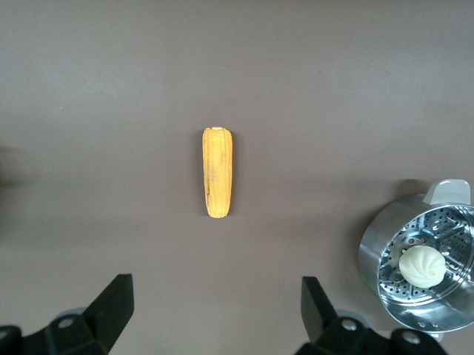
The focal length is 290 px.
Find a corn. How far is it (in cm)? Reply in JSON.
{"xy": [216, 137], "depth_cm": 46.5}
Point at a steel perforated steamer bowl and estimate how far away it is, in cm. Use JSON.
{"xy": [435, 220], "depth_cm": 53.4}
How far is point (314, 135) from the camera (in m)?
0.510
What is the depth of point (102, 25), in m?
0.464
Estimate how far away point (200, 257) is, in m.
0.551
